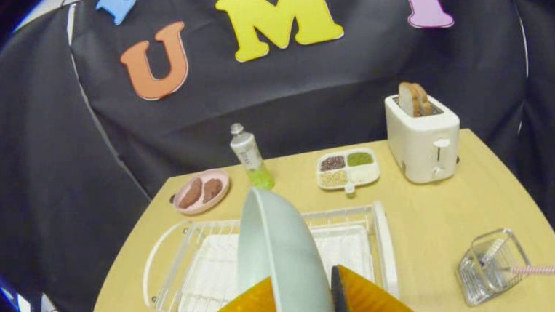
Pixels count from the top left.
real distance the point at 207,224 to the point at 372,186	386 mm
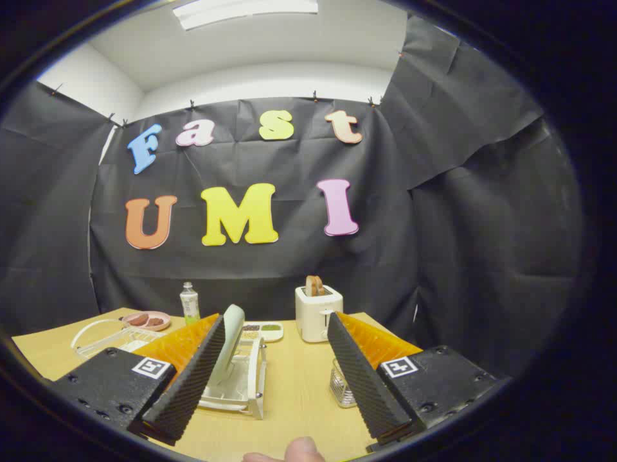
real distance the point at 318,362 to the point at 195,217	756 mm
